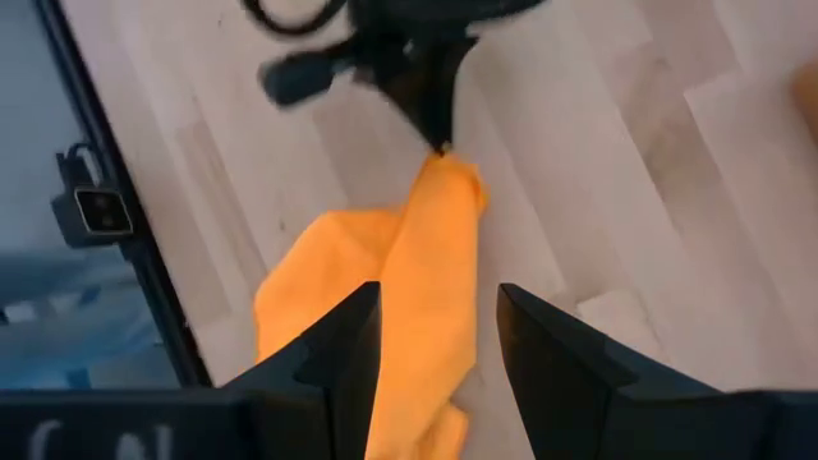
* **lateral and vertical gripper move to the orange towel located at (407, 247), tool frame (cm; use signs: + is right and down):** -1.5, 7.4
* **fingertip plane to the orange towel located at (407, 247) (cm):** 21.1
